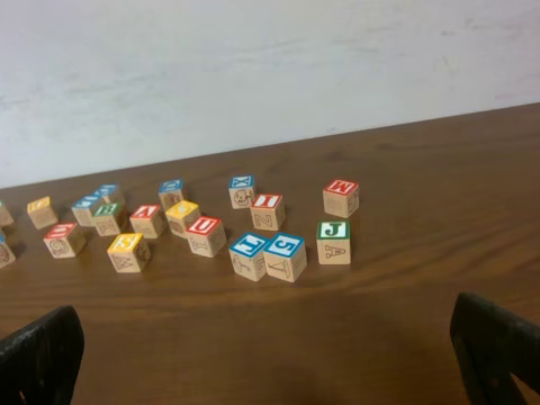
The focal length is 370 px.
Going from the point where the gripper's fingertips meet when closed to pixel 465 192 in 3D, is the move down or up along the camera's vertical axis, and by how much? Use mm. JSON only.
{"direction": "up", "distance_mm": 45}

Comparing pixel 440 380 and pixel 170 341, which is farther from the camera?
pixel 170 341

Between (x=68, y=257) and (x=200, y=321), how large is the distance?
21.5 cm

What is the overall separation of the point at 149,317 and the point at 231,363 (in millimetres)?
98

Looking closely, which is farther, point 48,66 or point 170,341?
point 48,66

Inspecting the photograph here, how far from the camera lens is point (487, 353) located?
3.27 inches

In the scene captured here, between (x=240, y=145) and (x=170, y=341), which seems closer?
(x=170, y=341)

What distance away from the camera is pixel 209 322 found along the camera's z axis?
0.313m

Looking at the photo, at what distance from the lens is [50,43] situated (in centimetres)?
52.5

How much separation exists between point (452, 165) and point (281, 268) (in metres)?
0.282

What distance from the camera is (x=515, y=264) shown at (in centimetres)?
31.9

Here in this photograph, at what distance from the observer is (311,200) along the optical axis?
0.452 metres

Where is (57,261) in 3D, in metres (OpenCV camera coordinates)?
(-0.252, 0.070, 0.424)

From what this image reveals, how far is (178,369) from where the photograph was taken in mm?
279

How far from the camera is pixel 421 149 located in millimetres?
525

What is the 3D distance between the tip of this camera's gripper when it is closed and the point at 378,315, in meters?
0.226

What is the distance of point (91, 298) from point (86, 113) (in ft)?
1.146

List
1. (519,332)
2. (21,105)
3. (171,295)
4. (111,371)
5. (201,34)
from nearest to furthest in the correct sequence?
(519,332) < (111,371) < (171,295) < (201,34) < (21,105)

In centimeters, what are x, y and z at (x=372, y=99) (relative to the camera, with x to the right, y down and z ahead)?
(16.5, -16.5, 59.0)

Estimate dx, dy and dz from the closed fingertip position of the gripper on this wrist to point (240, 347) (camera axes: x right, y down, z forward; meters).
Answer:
(-0.020, 0.080, 0.193)

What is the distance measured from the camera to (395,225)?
1.270 feet

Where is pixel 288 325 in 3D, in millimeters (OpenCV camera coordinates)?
(15, 101, 300)

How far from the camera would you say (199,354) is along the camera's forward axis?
0.287m

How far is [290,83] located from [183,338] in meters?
0.415

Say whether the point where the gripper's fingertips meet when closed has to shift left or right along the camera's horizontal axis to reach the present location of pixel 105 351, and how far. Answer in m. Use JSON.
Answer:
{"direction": "left", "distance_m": 0.136}

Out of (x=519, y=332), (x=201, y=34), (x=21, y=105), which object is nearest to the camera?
(x=519, y=332)

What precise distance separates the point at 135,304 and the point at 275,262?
5.51 inches
